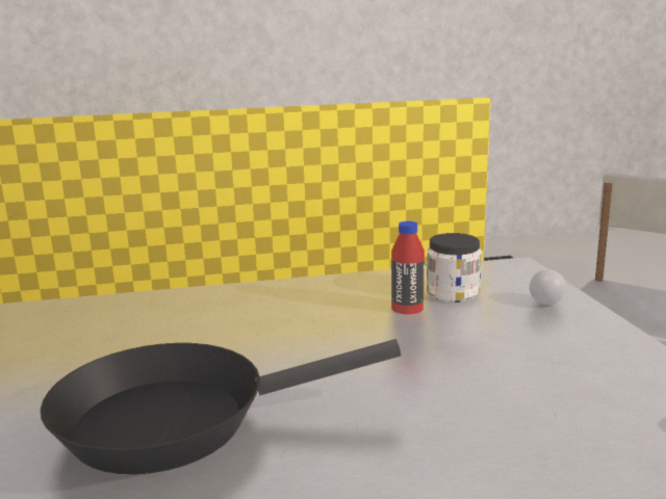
Prompt: Which is further into the scene, the bottle at <407, 270> or the surface at <233, 377>? Answer in JSON.
Response: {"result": "bottle at <407, 270>"}

Prompt: Depth comparison between the pan at <171, 401> and the jar at <454, 267>: which is farther? Answer in JSON.
Response: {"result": "jar"}

Prompt: What distance is the surface at <194, 399> from the camera at (centimetres)? No need to be exact. Answer in JSON.
Response: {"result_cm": 82}

Prompt: The ball at <547, 287> vs the surface at <218, 386>: is the first one nearer the camera? Answer in JSON.
Response: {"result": false}

